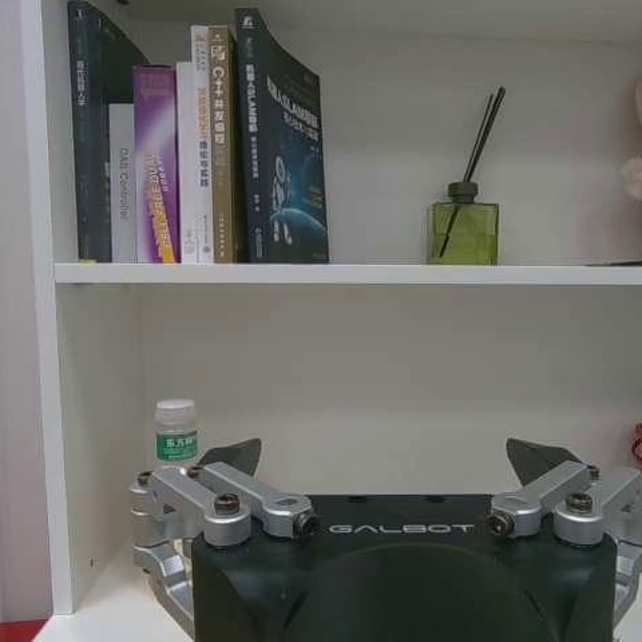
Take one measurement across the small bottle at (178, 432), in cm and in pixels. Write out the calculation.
Actual span: about 3.8 cm
Edge pixels: (157, 433), (196, 432)
Span in the image = sqrt((196 - 157)^2 + (433 - 432)^2) = 39 px
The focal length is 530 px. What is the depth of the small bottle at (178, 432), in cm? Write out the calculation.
Depth = focal length * actual span / span in the image = 530 * 3.8 / 39 = 51.6 cm
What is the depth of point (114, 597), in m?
0.547
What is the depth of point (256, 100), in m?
0.536
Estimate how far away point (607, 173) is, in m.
0.764
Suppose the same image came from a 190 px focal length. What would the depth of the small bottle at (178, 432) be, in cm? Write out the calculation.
Depth = focal length * actual span / span in the image = 190 * 3.8 / 39 = 18.5 cm
